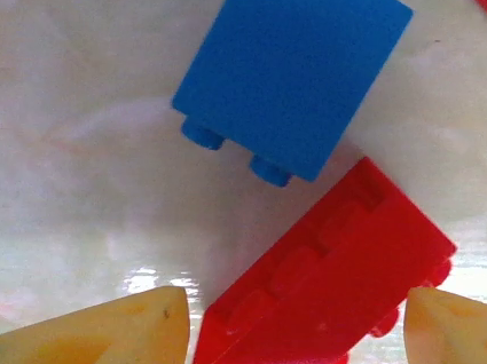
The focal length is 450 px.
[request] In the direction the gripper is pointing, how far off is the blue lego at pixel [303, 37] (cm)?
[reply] 1.4
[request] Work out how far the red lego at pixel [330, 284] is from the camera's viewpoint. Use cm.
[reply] 9.4
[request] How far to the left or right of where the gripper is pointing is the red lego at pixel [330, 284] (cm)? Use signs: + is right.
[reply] 0.7
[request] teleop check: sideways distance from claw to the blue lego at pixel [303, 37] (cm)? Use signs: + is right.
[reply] 0.1
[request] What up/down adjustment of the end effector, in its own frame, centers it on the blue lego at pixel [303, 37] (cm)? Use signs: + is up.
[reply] 4.8
